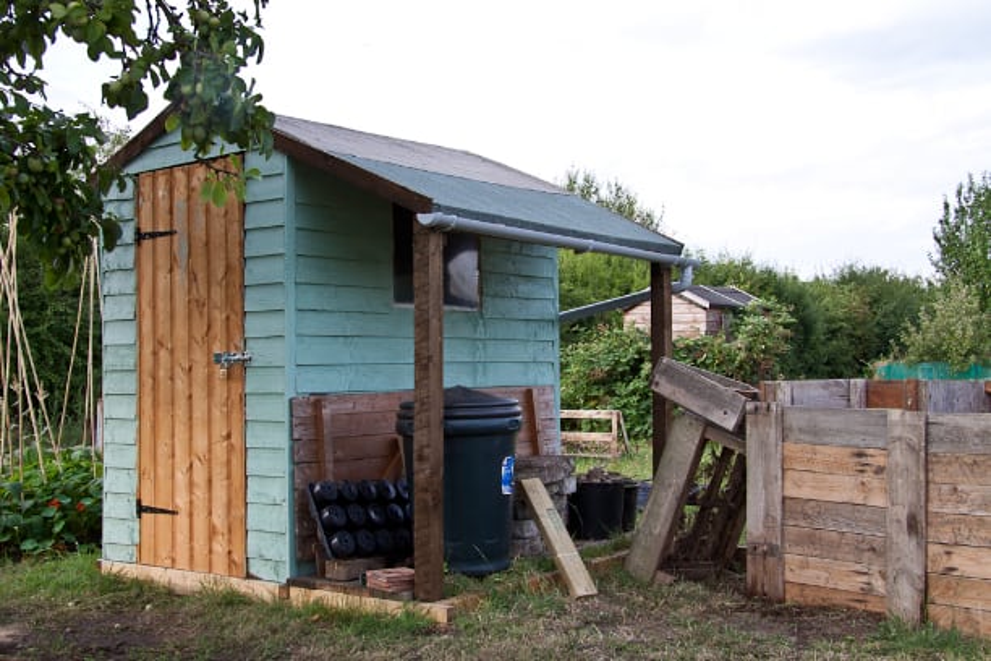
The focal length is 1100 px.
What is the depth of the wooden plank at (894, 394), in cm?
730.1
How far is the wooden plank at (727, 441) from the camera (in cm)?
688.7
